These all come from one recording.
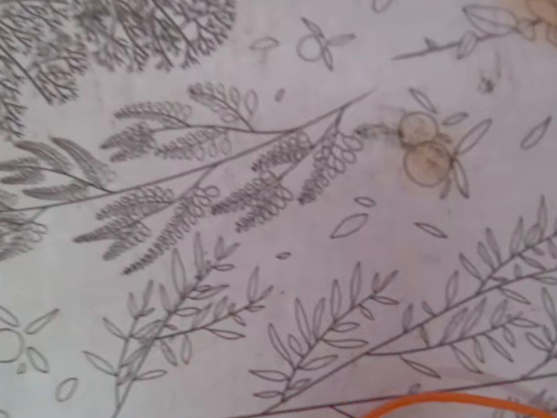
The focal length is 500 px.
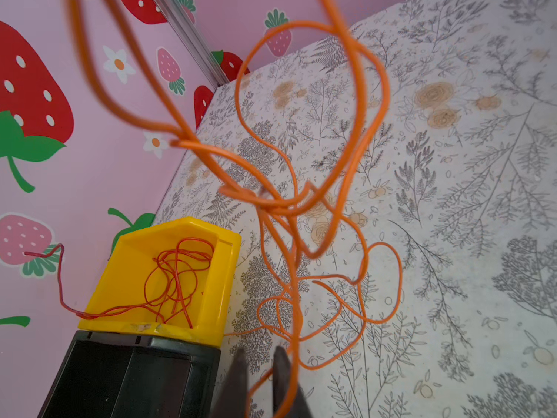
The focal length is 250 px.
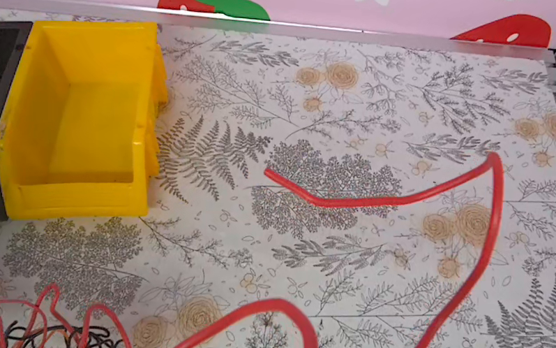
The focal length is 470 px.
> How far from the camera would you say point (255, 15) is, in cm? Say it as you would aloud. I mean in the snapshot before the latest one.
fifty-seven centimetres
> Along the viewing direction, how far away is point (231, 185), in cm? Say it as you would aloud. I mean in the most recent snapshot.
forty-eight centimetres
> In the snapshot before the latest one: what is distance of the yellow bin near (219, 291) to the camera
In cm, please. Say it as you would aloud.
twenty-six centimetres
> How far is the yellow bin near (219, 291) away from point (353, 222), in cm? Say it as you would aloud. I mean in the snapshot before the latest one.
sixteen centimetres
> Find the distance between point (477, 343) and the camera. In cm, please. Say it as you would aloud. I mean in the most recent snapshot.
forty-one centimetres
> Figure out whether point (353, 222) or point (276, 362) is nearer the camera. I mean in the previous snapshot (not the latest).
point (276, 362)
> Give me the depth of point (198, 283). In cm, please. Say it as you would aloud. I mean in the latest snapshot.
forty-three centimetres
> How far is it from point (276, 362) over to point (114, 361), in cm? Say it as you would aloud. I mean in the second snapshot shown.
thirty-three centimetres
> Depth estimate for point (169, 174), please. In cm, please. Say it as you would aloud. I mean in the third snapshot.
forty-nine centimetres
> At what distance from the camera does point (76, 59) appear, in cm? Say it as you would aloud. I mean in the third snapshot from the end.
twelve centimetres
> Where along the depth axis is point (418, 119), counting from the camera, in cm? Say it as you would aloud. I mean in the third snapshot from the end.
twelve centimetres
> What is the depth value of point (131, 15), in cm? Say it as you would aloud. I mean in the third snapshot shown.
sixty-two centimetres
